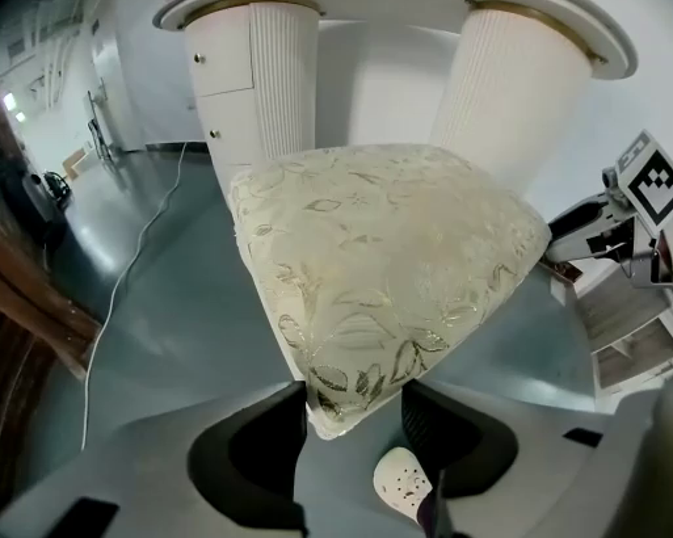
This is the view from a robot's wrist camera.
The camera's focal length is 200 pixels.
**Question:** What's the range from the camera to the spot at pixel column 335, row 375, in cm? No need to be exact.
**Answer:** approximately 8 centimeters

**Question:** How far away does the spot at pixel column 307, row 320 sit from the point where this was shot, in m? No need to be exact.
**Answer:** approximately 0.10 meters

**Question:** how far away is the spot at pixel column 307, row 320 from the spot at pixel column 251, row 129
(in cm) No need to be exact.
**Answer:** approximately 61 centimeters

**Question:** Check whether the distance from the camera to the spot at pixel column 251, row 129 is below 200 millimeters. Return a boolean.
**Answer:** false

